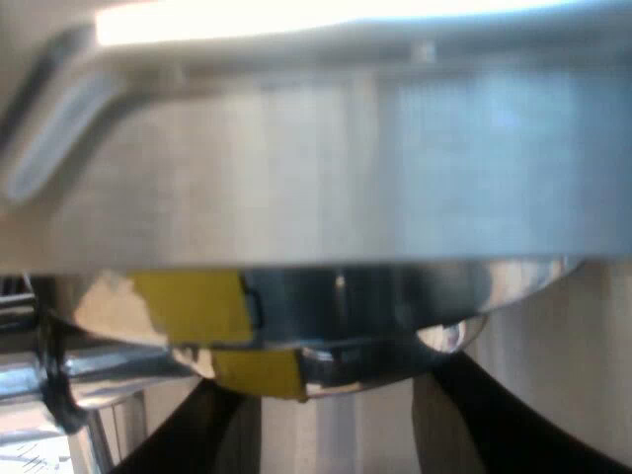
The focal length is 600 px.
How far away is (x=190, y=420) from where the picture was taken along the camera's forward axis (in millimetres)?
80

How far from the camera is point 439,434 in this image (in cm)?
9.3

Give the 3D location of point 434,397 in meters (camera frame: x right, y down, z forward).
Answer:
(0.017, 0.023, 0.093)

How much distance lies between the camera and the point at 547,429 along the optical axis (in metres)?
0.073

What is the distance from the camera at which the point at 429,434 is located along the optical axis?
0.101m

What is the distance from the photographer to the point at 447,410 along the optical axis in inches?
3.39

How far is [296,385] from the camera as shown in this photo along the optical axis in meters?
0.083

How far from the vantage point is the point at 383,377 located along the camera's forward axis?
86 millimetres

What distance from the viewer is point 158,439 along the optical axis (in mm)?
76

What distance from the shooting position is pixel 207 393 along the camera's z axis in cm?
8.8
